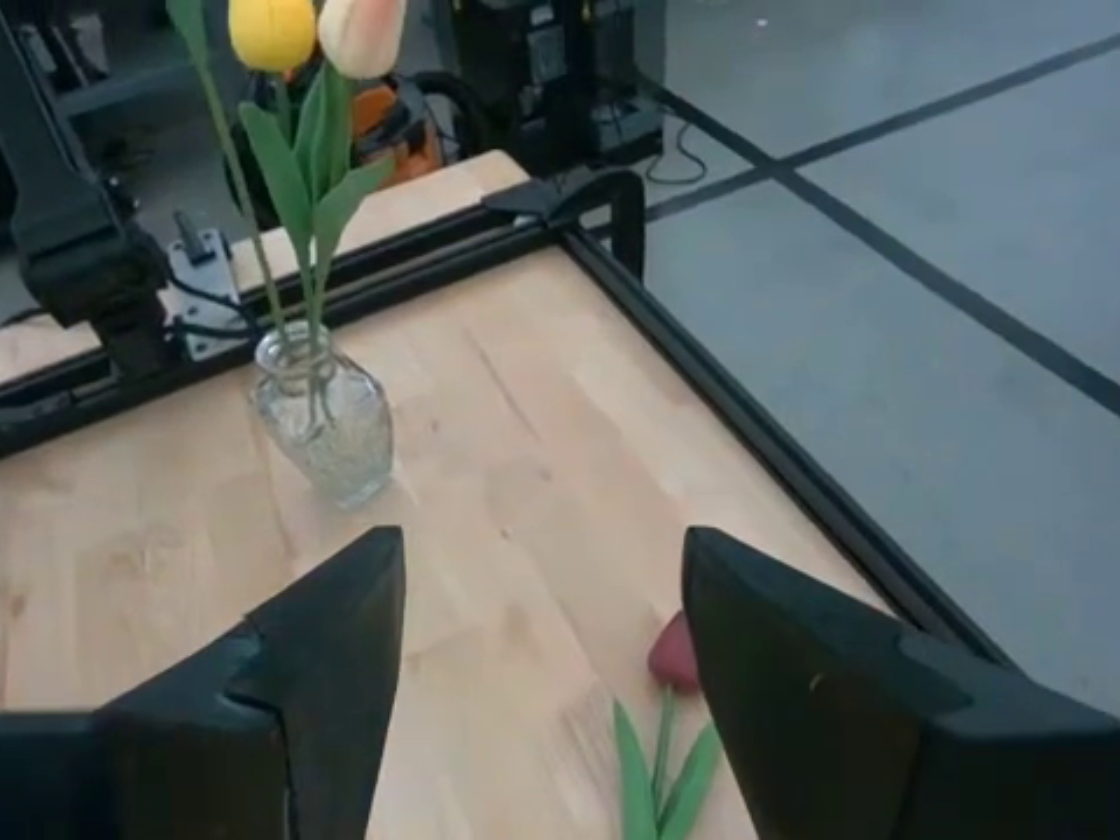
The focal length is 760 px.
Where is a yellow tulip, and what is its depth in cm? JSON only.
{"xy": [290, 33], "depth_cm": 29.4}
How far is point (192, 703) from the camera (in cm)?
5.7
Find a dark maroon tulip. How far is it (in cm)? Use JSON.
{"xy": [673, 656], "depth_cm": 38.6}
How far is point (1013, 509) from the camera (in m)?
1.394
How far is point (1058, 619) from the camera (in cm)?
125.1
